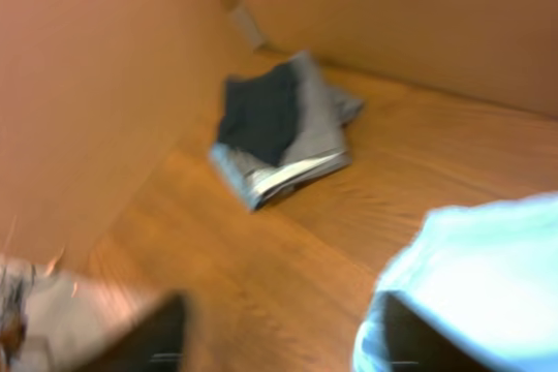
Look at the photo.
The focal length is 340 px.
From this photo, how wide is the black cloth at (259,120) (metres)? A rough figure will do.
About 0.16 metres across.

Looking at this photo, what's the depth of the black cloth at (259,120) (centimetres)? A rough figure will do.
I'd say 66 centimetres.

